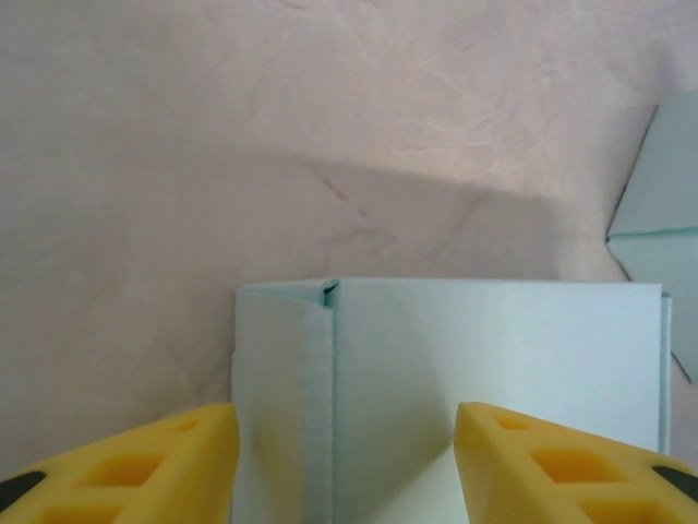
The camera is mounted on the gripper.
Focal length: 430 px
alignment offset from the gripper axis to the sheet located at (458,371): Right: 26 mm; up: 8 mm
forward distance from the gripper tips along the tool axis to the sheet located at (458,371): 8 mm
